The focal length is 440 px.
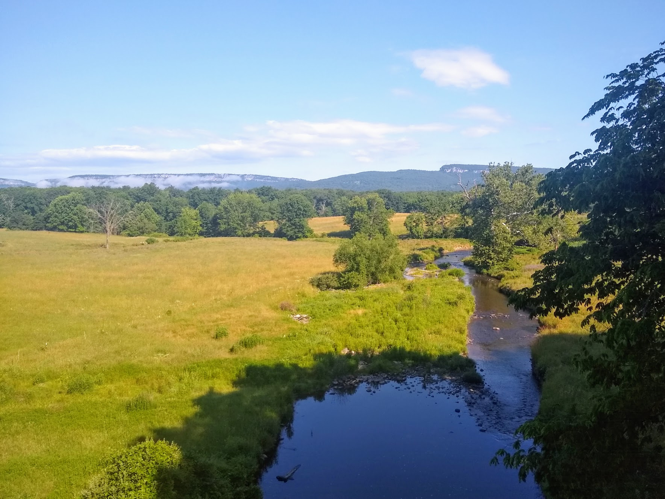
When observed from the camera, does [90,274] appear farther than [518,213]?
No

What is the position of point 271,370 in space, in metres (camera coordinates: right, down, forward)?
(-3.04, 6.02, 21.94)

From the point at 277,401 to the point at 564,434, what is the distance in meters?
12.8

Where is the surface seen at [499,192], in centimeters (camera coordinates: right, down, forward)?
(2359, -806, 6238)

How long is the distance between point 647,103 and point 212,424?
1632 cm

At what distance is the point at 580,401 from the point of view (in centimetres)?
1667

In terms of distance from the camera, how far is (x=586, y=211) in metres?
10.4

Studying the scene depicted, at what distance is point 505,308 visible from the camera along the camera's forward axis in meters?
36.6

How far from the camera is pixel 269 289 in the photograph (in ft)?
138

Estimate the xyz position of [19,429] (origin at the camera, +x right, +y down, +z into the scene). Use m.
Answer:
(-10.84, 6.24, 15.32)

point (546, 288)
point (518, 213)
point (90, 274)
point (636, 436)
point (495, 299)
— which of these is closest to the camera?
point (636, 436)

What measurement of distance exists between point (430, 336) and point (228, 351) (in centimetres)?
1241

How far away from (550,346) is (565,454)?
56.9 ft

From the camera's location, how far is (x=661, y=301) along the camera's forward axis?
8945 millimetres

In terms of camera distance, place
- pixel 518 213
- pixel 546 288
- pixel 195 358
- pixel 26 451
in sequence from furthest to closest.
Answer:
pixel 518 213 → pixel 195 358 → pixel 26 451 → pixel 546 288

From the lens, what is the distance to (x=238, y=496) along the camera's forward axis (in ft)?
41.9

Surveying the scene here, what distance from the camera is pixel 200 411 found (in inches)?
682

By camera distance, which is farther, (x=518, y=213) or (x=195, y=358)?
(x=518, y=213)

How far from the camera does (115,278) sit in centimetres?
4806

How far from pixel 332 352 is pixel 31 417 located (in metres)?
14.1

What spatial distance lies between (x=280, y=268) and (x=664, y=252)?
48921mm

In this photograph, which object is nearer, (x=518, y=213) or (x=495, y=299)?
(x=495, y=299)

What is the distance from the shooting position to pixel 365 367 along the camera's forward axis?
938 inches
